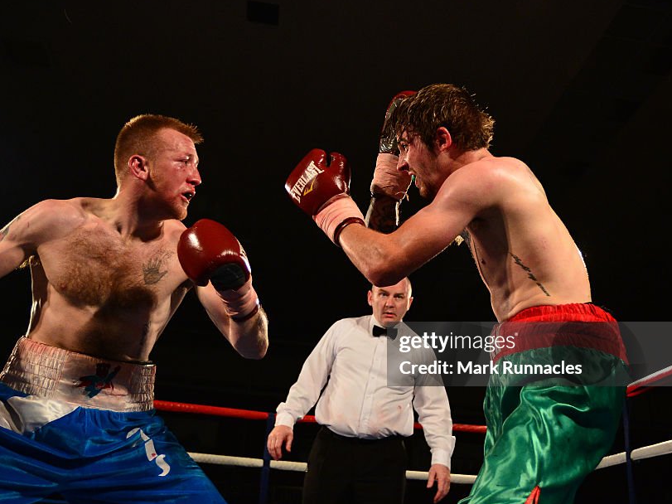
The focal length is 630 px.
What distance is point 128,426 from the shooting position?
5.68ft

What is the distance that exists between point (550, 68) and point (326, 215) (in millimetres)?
3672

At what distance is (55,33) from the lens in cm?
459

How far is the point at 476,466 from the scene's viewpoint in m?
9.61

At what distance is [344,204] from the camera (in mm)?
1756

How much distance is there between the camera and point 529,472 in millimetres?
1208

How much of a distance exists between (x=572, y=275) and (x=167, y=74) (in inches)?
169

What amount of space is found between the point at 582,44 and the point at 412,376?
2.89 m

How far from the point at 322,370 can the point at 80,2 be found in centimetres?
307

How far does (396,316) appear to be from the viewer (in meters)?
3.11

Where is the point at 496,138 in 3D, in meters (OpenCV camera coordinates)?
(1.43, -1.01, 5.73)

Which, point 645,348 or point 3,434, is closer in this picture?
point 3,434

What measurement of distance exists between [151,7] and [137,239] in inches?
112

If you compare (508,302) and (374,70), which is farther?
(374,70)

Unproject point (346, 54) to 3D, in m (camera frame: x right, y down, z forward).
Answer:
(0.08, -1.47, 4.74)

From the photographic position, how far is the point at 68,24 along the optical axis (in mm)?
4481

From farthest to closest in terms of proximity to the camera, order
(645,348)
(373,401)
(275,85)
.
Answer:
(645,348), (275,85), (373,401)

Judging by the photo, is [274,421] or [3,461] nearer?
[3,461]

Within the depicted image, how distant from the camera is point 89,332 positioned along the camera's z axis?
182cm

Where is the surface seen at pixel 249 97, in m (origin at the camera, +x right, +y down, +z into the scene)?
(-0.73, -1.30, 5.33)

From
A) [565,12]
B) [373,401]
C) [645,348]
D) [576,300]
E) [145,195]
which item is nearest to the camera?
[576,300]

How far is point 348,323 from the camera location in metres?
3.16

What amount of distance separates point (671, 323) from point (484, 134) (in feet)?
31.2
